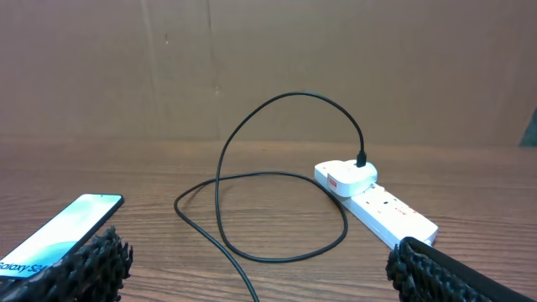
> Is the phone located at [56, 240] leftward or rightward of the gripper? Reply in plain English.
Relative to the gripper, the phone located at [56, 240] is on the left.
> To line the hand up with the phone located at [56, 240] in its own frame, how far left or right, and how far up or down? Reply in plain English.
In the end effector's frame, pointing the fingers straight at the phone located at [56, 240] calls for a shift of 27.4 cm to the left and 18.1 cm down.
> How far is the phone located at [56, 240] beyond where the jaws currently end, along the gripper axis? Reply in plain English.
In the pointing direction, the distance still to close between the jaws and the phone located at [56, 240] is 19.6 cm.
